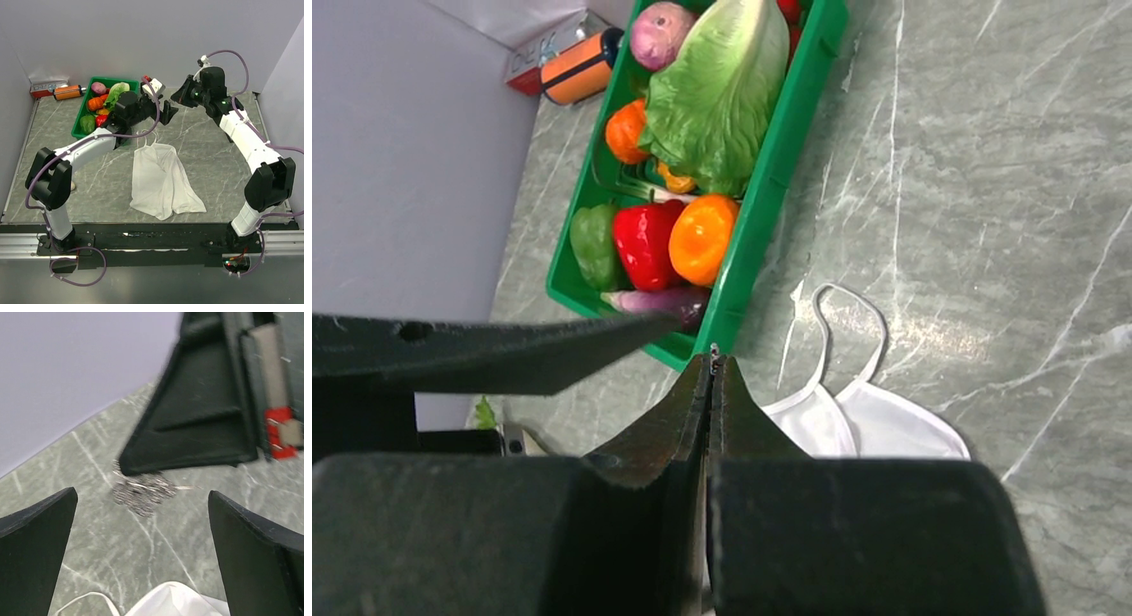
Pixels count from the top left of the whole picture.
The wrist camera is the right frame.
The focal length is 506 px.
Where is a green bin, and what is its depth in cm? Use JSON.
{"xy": [786, 174], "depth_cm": 45.4}
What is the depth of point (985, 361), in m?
0.36
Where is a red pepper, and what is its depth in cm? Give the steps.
Position in the image: (648, 244)
Edge pixels: (648, 204), (648, 290)
Apparent size = 290 - 204 = 86 px
Physical size ~ 8.4 cm
Depth = focal length * physical size / apparent size = 506 * 8.4 / 86 = 49.4 cm
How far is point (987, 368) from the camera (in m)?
0.35
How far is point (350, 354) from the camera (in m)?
0.15
